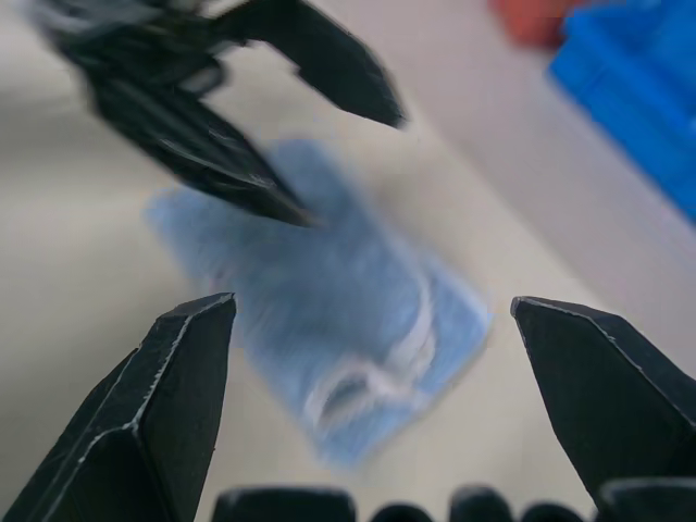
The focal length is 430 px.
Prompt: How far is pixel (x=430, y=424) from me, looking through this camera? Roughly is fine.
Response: 22 cm

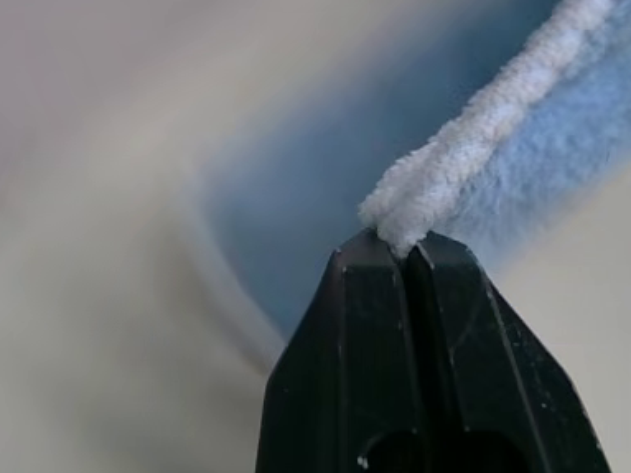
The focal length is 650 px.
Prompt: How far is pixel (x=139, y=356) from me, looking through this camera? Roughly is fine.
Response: 21 cm

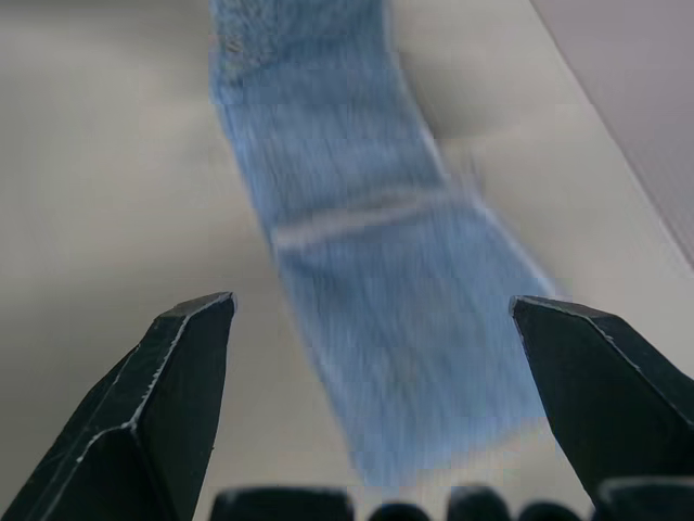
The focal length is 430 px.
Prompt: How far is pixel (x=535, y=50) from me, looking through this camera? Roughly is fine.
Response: 28 cm

